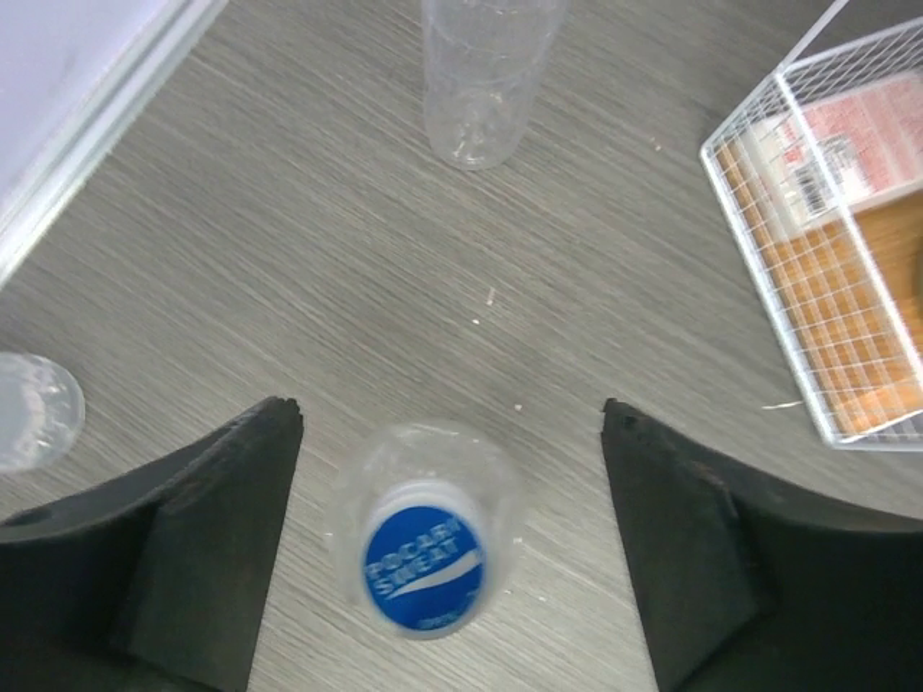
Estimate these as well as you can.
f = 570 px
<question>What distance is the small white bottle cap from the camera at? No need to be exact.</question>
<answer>Approximately 0.15 metres</answer>
